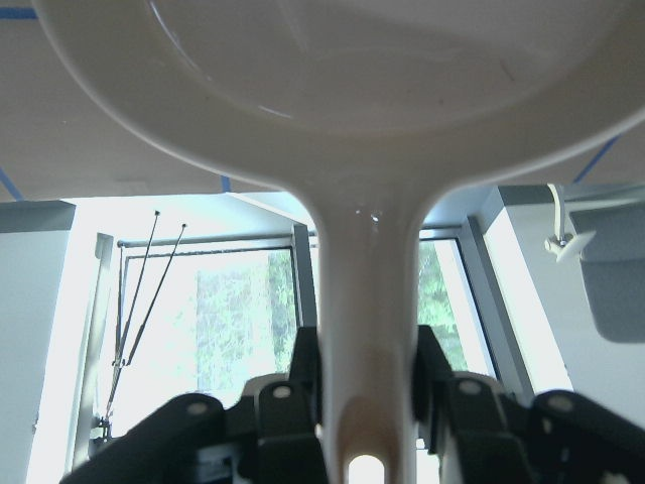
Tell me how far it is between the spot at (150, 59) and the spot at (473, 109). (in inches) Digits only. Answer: 5
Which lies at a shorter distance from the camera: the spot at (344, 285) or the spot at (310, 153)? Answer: spot at (344, 285)
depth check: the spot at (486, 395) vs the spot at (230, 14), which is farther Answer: spot at (230, 14)
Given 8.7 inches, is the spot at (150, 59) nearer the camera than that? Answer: yes
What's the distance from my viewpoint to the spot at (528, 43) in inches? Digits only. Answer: 7
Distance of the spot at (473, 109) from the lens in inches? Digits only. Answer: 7
